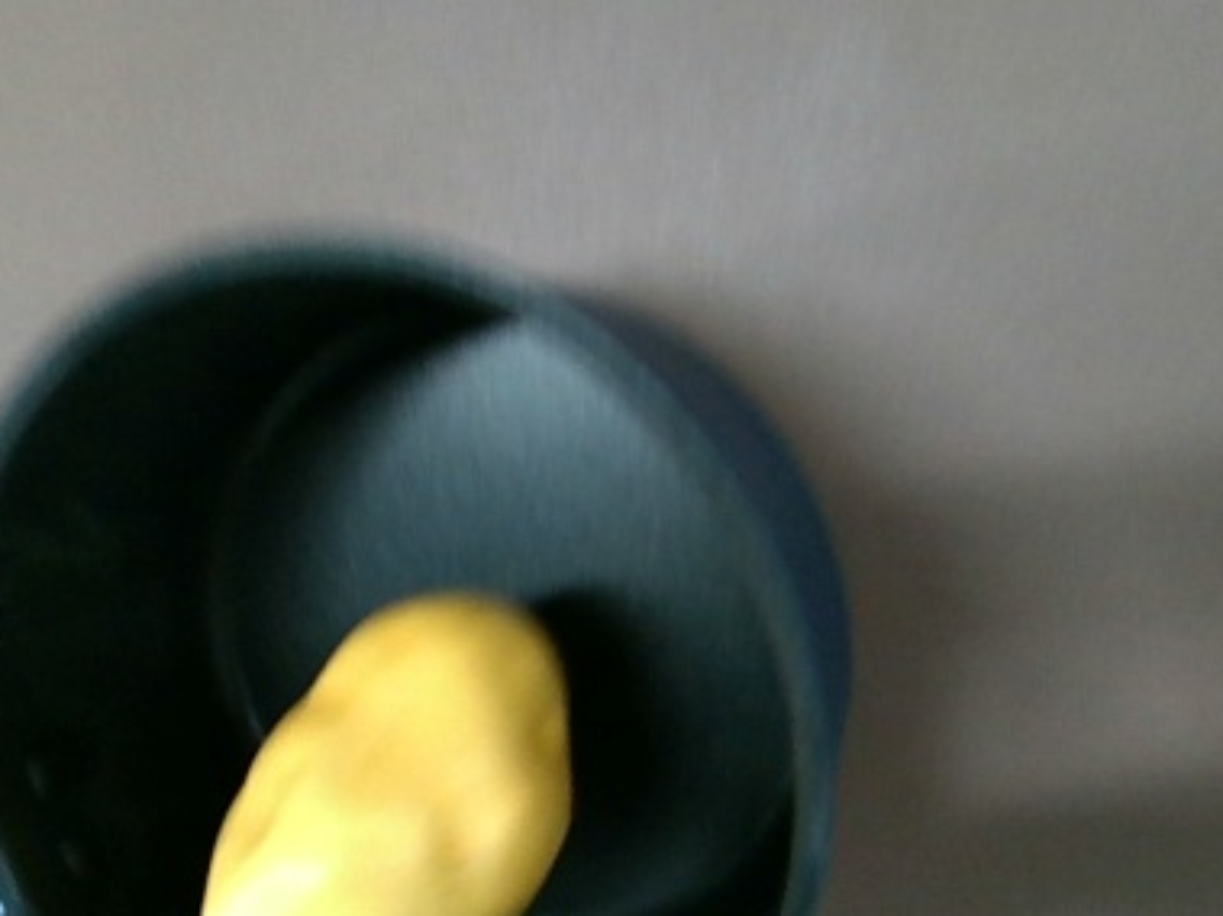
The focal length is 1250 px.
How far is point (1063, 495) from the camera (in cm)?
24.0
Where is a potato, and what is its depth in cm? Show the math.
Position in the image: (392, 827)
Endpoints: (263, 749), (529, 909)
Apparent size = sqrt((529 - 263)^2 + (909 - 749)^2) = 310 px
Physical size: about 5.6 cm
Distance from the camera = focal length * physical size / apparent size = 1250 * 5.6 / 310 = 22.6 cm
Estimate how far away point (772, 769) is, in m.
0.261
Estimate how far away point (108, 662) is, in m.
0.274
